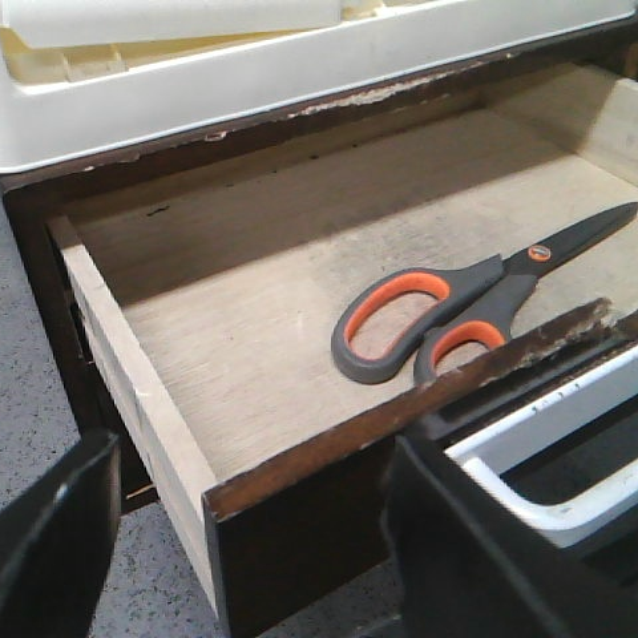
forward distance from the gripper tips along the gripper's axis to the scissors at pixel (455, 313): 18 centimetres
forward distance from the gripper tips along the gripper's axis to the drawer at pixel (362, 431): 5 centimetres
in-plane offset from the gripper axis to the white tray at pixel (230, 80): 1 centimetre left, then 6 centimetres up
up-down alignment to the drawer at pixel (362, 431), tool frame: 2 centimetres down
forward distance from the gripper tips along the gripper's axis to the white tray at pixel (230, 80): 17 centimetres
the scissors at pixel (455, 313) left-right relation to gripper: right
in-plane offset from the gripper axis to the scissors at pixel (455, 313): 10 centimetres right and 4 centimetres down
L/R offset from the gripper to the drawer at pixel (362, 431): 3 centimetres right
